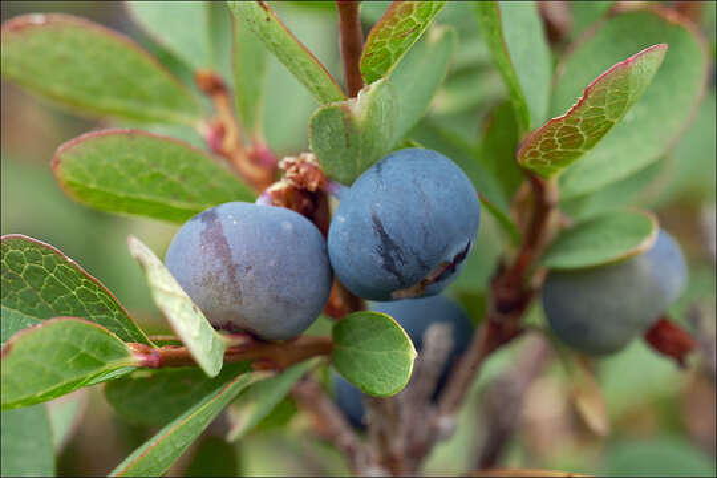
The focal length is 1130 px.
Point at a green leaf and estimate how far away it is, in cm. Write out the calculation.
Location: (145, 175)
Endpoints: (52, 162), (251, 194)
Apparent size = sqrt((251 - 52)**2 + (194 - 162)**2) = 202 px
Real size ~ 1.1 cm
Distance from the camera = focal length * real size / apparent size = 1130 * 1.1 / 202 = 6.2 cm
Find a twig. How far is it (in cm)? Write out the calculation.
Location: (239, 352)
Endpoints: (136, 357), (332, 347)
Apparent size = sqrt((332 - 136)**2 + (357 - 347)**2) = 196 px
Real size ~ 1.0 cm
Distance from the camera = focal length * real size / apparent size = 1130 * 1.0 / 196 = 5.8 cm
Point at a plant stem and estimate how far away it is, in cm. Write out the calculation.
Location: (495, 315)
Endpoints: (418, 458), (557, 190)
Apparent size = sqrt((557 - 418)**2 + (458 - 190)**2) = 302 px
Real size ~ 2.0 cm
Distance from the camera = focal length * real size / apparent size = 1130 * 2.0 / 302 = 7.5 cm
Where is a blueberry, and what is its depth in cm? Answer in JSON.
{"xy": [252, 268], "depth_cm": 5.5}
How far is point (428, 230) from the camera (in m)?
0.055
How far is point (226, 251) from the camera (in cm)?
5.5
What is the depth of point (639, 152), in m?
0.070
